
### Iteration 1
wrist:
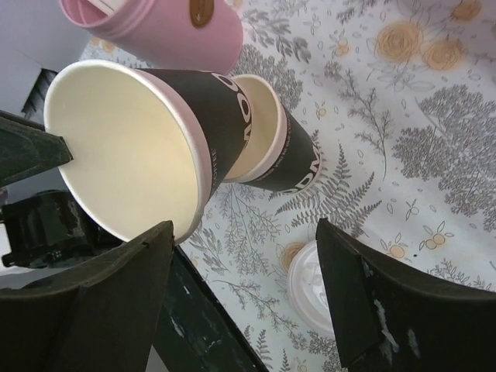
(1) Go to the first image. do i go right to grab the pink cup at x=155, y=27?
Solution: No.

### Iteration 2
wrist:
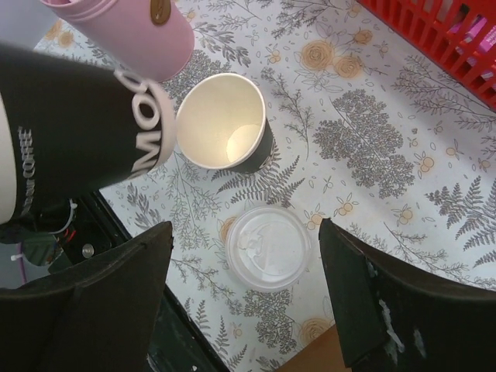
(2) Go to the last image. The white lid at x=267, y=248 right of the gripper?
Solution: Yes.

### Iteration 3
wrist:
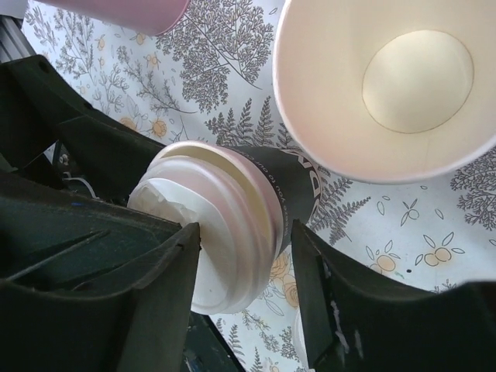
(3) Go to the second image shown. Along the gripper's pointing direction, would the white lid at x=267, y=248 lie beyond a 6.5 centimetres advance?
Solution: Yes.
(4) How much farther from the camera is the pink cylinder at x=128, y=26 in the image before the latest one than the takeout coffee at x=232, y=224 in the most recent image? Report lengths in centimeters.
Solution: 18.6
